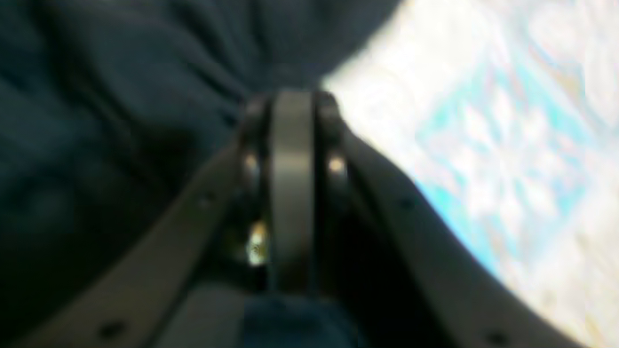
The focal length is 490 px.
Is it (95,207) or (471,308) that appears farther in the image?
(95,207)

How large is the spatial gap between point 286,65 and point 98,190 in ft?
0.265

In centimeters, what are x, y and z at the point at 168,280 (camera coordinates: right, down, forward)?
(-1.9, 1.4, 6.6)

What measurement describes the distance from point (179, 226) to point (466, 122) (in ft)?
0.585

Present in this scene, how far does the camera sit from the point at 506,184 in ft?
0.749

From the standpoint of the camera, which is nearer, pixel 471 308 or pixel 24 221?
pixel 471 308

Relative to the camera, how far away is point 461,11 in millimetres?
231

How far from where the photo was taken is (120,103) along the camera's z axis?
161 millimetres

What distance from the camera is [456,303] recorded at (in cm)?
6.3

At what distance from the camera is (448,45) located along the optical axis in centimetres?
22.7

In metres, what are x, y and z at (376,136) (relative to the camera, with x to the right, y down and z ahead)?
(0.029, -0.017, 0.215)

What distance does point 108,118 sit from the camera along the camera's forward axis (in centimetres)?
16.1

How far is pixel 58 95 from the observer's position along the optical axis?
161 millimetres

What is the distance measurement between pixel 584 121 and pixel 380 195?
206mm

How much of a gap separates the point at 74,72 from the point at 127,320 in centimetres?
12.6

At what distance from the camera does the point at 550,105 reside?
23.9cm

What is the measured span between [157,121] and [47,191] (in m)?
0.041

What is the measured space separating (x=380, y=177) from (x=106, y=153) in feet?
0.359

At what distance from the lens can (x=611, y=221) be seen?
0.243m

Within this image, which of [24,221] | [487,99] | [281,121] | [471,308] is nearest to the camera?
[471,308]

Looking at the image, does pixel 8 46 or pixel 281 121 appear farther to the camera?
pixel 8 46

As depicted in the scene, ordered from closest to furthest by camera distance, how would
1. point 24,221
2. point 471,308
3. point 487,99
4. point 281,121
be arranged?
point 471,308
point 281,121
point 24,221
point 487,99

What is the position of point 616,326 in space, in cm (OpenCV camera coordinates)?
(14.6, 7.2, 23.6)
